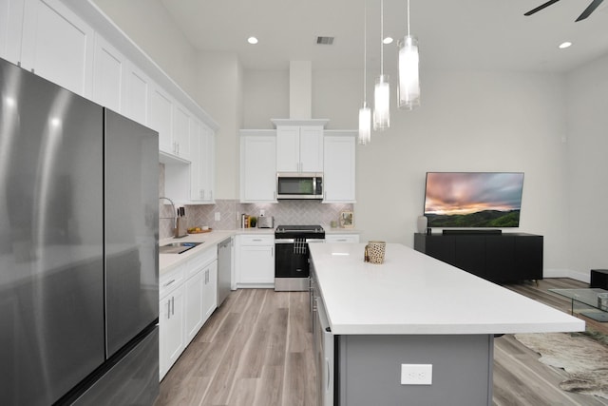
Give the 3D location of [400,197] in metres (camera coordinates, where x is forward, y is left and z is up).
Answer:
(5.17, -1.75, 0.10)

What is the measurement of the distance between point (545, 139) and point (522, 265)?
2.40 m

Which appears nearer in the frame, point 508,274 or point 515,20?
point 515,20

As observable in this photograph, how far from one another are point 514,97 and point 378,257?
16.8ft

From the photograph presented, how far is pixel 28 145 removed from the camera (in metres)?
0.81

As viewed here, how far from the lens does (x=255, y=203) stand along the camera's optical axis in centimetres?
504

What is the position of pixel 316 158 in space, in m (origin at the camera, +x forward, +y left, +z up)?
(4.67, -0.21, 0.73)

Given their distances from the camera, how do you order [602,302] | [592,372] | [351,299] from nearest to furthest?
1. [351,299]
2. [592,372]
3. [602,302]

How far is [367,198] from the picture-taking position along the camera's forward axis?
516cm

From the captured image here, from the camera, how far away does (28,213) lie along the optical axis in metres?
0.81

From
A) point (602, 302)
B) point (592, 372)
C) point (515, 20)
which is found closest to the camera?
point (592, 372)

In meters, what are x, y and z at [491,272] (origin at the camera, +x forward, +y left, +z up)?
(4.72, -3.11, -1.15)

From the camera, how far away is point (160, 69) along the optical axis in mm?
2404

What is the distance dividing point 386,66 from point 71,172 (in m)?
5.16

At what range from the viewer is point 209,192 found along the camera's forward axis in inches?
167

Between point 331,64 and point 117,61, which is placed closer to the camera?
point 117,61

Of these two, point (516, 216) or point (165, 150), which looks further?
point (516, 216)

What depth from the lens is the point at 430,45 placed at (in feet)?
14.2

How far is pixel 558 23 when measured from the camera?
3777 millimetres

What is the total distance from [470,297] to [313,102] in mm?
4476

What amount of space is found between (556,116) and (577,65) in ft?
2.81

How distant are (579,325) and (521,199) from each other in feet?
16.5

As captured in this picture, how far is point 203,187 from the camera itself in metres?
3.99
